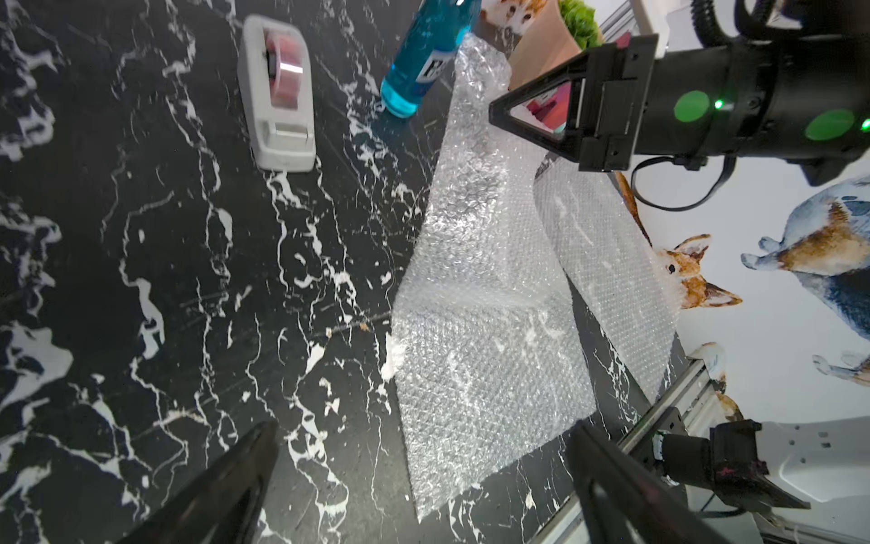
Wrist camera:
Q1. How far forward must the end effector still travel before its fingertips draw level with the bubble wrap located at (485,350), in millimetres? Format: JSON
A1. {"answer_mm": 217}

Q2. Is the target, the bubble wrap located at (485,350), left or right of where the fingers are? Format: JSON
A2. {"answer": "right"}

